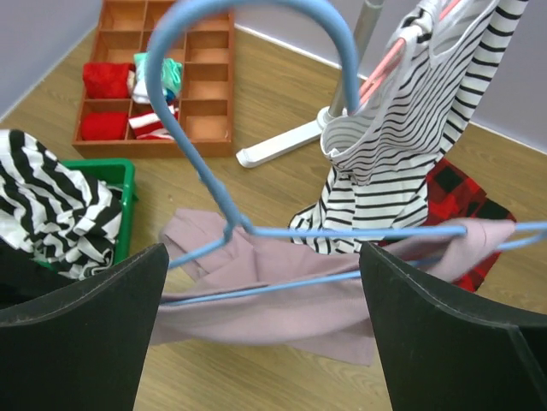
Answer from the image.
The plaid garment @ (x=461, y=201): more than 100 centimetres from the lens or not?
No

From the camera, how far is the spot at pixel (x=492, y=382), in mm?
60 millimetres

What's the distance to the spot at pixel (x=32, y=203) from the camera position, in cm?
49.2 centimetres

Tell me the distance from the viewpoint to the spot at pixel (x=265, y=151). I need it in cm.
58.1 centimetres

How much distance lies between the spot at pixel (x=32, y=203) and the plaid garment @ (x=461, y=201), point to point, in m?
0.669 metres

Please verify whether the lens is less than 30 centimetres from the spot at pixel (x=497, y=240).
Yes

